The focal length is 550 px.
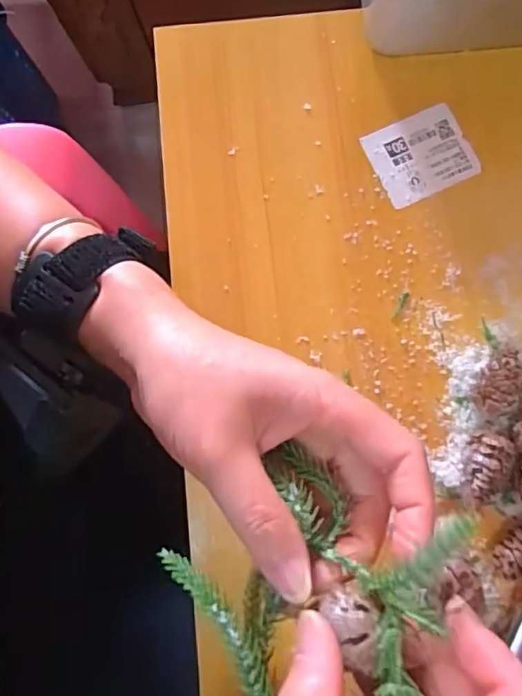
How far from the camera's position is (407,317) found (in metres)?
0.307

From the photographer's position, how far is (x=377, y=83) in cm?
30.9

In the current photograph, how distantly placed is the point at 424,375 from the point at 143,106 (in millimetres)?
735

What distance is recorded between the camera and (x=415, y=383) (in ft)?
1.006

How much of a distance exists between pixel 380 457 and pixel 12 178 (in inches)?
8.01

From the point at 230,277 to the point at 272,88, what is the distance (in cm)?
11.8

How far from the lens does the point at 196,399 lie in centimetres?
20.3

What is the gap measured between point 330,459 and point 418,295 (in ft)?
0.403

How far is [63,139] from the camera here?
1.092 feet

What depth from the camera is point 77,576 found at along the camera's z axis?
0.496 m

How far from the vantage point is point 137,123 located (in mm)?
864

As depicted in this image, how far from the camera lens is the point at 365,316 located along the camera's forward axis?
307 millimetres

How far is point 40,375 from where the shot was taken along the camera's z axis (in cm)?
25.7

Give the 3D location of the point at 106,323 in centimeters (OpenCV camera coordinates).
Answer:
(-6.2, -1.4, 22.5)

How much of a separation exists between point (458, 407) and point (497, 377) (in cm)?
2.9

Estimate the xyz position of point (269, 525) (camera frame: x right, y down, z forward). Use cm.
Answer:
(0.3, 5.4, 19.9)

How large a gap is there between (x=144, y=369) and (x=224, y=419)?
0.038 m

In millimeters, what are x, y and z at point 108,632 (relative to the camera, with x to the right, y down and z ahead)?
(-116, 205, 478)
